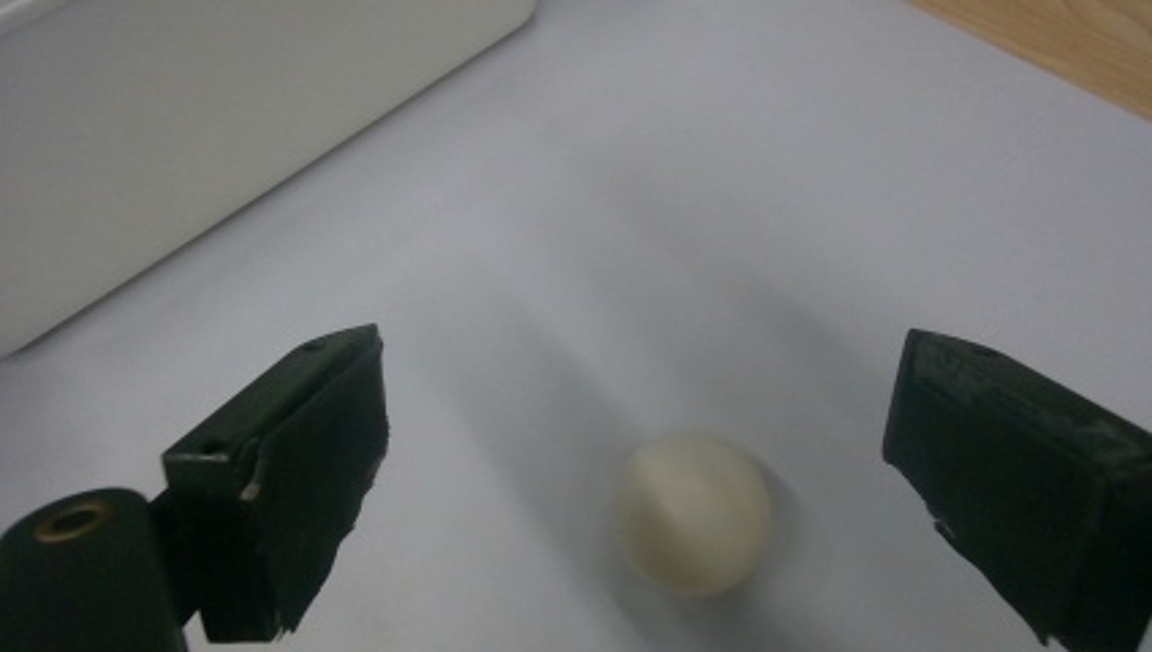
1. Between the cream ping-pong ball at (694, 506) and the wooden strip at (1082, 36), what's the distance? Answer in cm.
28.4
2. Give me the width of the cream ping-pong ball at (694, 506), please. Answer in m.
0.036
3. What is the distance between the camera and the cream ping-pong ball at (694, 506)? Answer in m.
0.134
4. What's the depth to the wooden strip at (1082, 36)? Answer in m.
0.256
